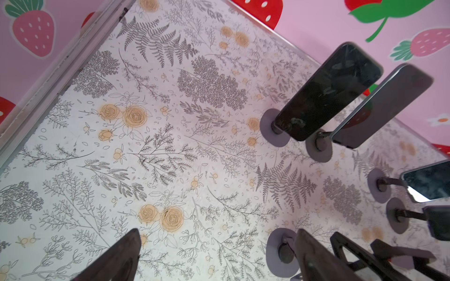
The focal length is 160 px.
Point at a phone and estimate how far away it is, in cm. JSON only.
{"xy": [349, 72], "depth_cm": 22.7}
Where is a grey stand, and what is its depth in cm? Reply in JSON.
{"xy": [279, 139], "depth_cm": 36.3}
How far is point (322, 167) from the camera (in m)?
0.38
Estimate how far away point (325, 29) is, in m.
0.40
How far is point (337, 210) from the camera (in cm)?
37.1
